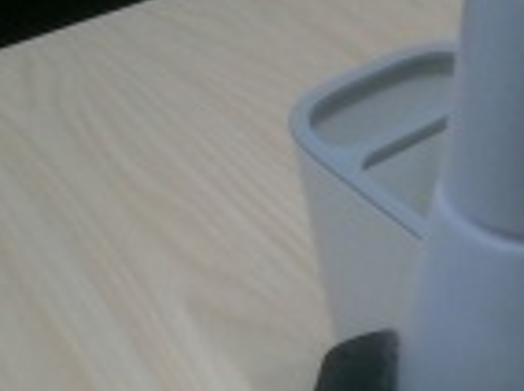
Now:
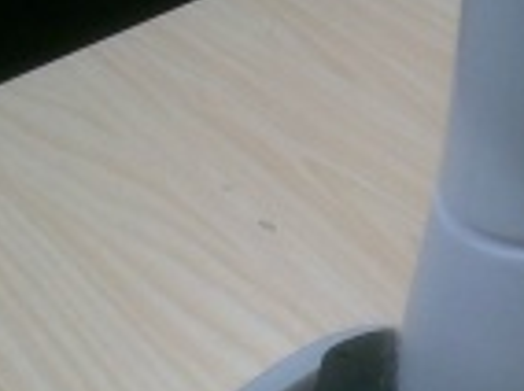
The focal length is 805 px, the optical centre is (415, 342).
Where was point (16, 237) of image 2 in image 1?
[174, 94]
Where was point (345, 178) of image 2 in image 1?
hidden
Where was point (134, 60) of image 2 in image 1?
out of view
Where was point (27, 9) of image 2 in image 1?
out of view
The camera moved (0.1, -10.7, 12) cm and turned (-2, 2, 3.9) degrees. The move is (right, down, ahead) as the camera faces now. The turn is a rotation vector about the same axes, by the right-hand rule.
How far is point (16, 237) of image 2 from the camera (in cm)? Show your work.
Same point in image 1: (174, 94)
Lens distortion: small
With the camera's turn undone = (174, 94) rotated by (2, -2, -3.9) degrees = (122, 78)
Shift in y = 78 - 237 = -159 px
Pixels from centre = 78 - 342 = -264 px
Depth = (focal length × move down - pixels from centre × move ahead) / shift = (805 × (-10.7) - (-264) × 12) / (-159) = (-8613.5 - (-3168)) / (-159) = -5445.5 / (-159) = 34.2 cm
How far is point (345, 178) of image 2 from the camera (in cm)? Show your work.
Same point in image 1: hidden, so can't triangulate
Estimated depth ≈ 35.1 cm
